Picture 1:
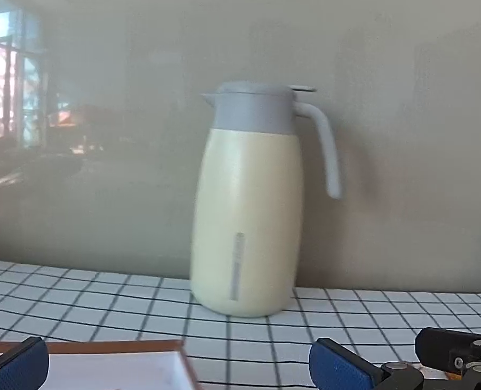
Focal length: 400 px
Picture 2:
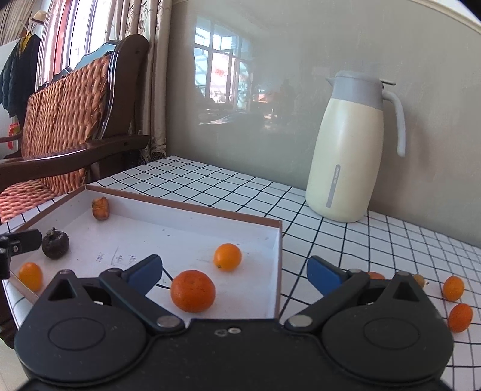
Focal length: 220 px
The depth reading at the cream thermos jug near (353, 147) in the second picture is 32.8cm.
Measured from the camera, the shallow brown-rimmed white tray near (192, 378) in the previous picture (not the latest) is 26.5cm away.
